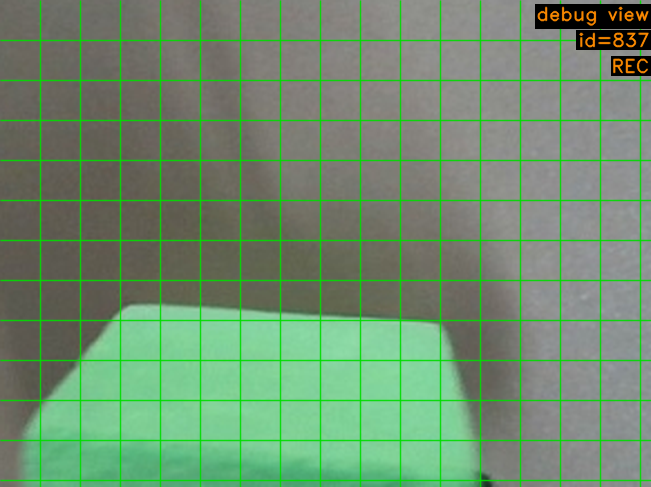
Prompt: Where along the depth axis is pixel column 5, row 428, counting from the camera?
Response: 17.4 cm

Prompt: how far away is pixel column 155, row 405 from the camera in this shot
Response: 12.1 cm

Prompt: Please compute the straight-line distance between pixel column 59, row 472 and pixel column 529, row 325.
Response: 8.8 cm

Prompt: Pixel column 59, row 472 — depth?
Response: 11.4 cm

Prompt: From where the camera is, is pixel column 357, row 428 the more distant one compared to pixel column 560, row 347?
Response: No

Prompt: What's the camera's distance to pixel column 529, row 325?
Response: 16.2 cm

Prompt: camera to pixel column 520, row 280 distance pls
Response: 16.1 cm

